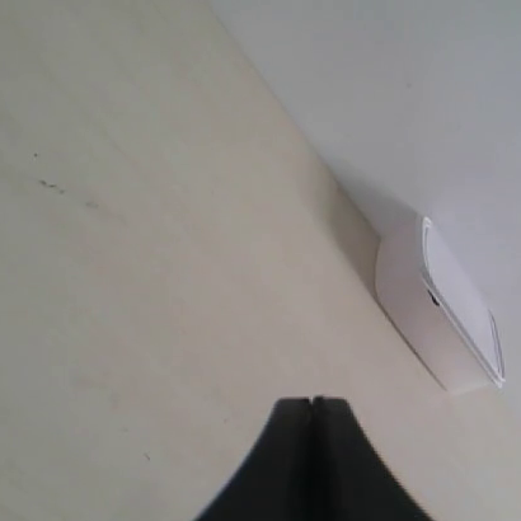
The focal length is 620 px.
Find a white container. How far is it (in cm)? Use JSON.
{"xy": [432, 305], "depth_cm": 63.2}
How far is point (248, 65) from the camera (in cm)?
63.2
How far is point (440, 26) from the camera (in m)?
0.589
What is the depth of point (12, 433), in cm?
25.4
